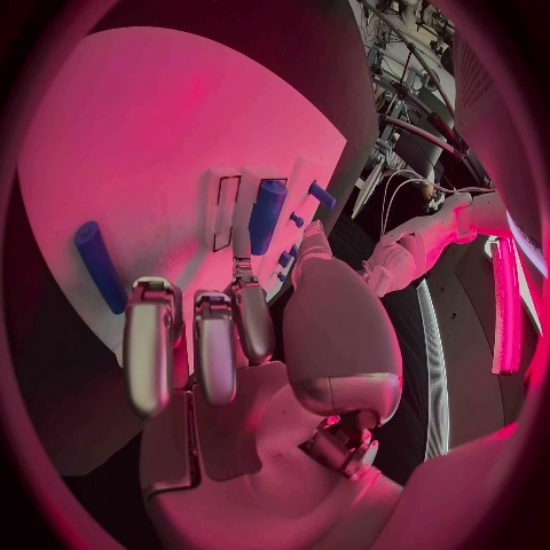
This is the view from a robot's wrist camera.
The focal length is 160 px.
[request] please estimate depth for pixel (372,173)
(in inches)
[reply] 49.7 inches
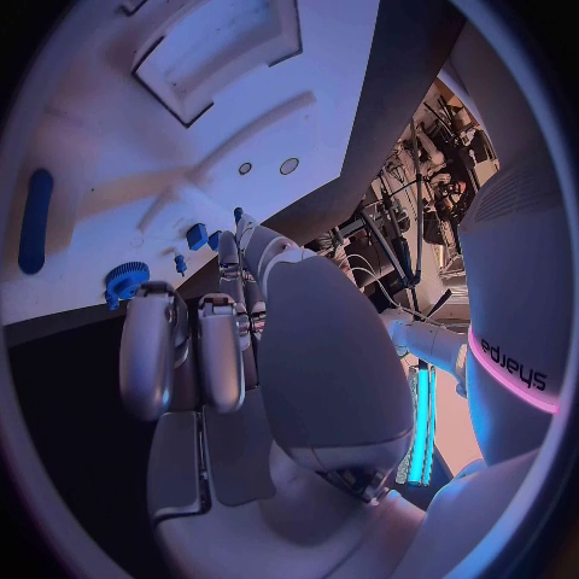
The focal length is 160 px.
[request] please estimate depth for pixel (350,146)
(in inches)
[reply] 6.9 inches
